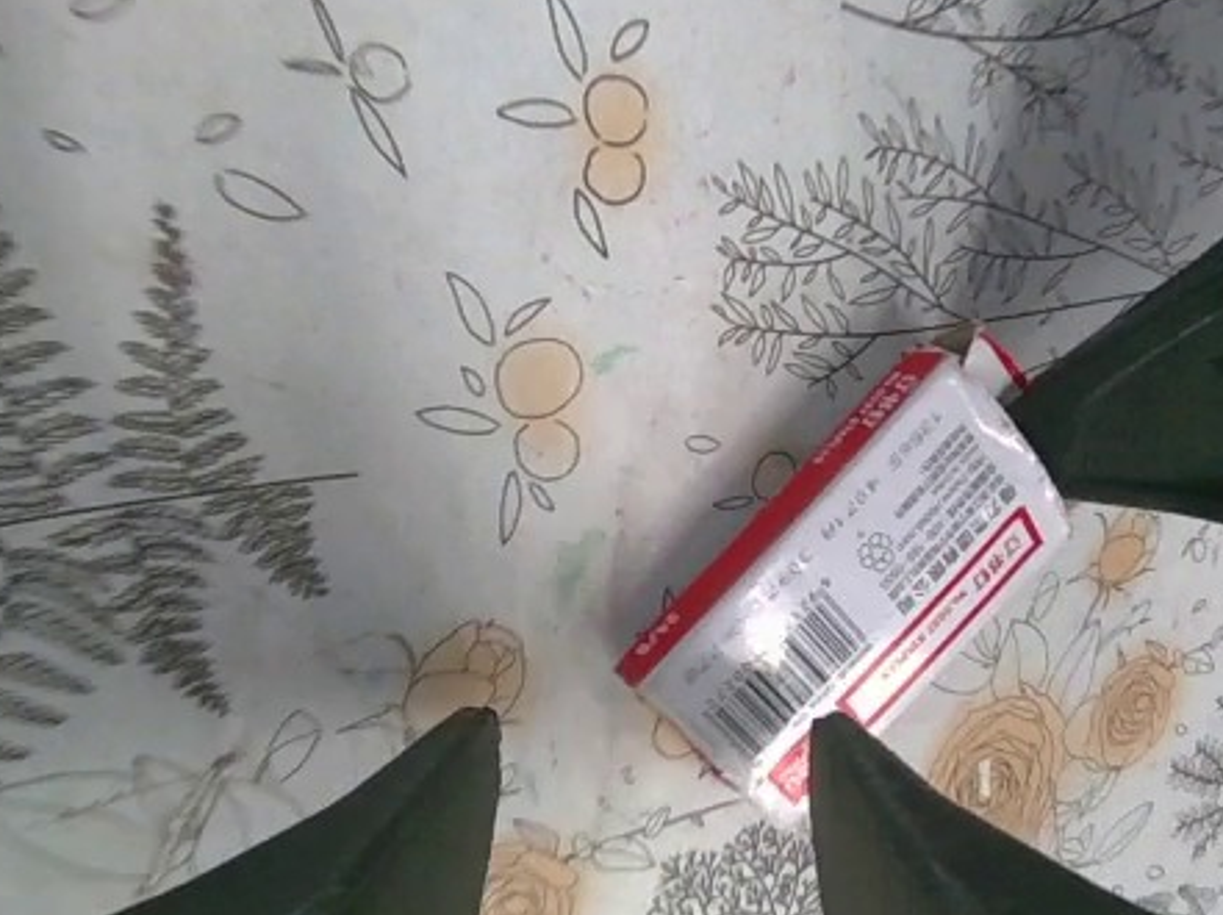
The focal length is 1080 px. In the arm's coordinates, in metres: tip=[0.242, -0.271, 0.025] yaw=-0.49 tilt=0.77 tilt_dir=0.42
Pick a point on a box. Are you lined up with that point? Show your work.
Box: pixel (924, 508)
Going straight down, the gripper lands at: (587, 691)
Error right in the picture ~ 0.045 m
Error up in the picture ~ 0.028 m
Picture right, in the arm's axes = (cos(yaw), sin(yaw)) = (cos(-0.49), sin(-0.49)) = (0.882, -0.471)
Picture up, in the arm's axes = (-sin(yaw), cos(yaw)) = (0.471, 0.882)
Move = error right * picture right + error up * picture up = 0.045 * (0.882, -0.471) + 0.028 * (0.471, 0.882) = (0.053, 0.004) m
Goal = tip + move = (0.242, -0.271) + (0.053, 0.004) = (0.295, -0.267) m
Length of the move = sqrt(0.053**2 + 0.004**2) = 0.053 m
Lined up (within 0.02 m)? 0.053 >= 0.02, so no
